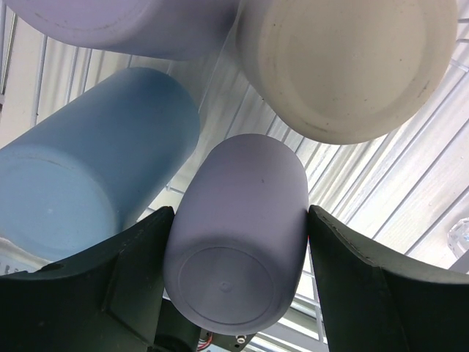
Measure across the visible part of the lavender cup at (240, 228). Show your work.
True size ≈ 10.0 cm
Opposite edges: (216, 332), (263, 135)
Size in the image = sqrt((263 - 216)^2 + (332 - 135)^2) = 203 px
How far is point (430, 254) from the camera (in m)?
0.299
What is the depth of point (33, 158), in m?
0.112
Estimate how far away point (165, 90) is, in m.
0.196
